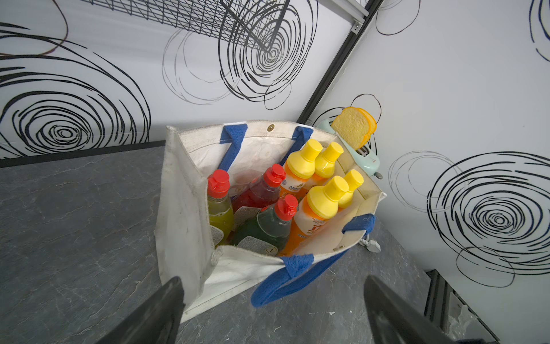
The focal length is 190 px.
The nearer to the camera, of the spot at (187, 47) and the spot at (433, 188), is the spot at (187, 47).
From where the picture was taken, the spot at (119, 38) is about 33 centimetres away.
Measured from the camera, the spot at (66, 276) is 27 centimetres away.
From the lens, the spot at (92, 104) is about 38 centimetres away.
Relative to the camera, the spot at (331, 177) sits at a depth of 38 centimetres.
The spot at (255, 151) sits 34 centimetres from the camera.
In the real scene, the spot at (433, 188) and the spot at (66, 276) are separated by 89 centimetres, point to point.
